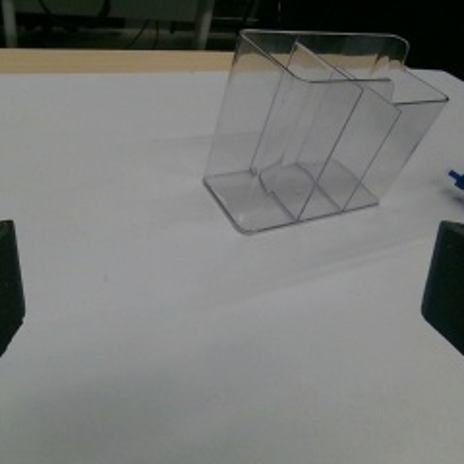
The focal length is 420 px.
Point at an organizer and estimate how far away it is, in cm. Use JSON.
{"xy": [327, 116], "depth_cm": 21.4}
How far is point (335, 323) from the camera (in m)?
0.227
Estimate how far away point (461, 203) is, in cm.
33.9
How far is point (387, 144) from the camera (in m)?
0.257
